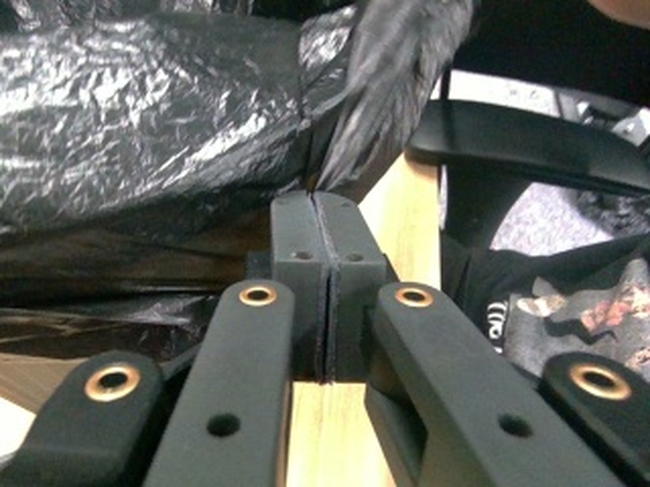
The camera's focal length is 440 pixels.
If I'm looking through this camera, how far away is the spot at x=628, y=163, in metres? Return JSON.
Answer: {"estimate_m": 0.509}
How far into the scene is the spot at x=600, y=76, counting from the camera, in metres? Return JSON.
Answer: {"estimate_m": 1.330}
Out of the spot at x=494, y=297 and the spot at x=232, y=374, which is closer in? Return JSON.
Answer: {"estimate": "spot at x=232, y=374"}
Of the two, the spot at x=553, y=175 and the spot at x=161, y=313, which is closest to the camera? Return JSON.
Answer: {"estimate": "spot at x=161, y=313"}
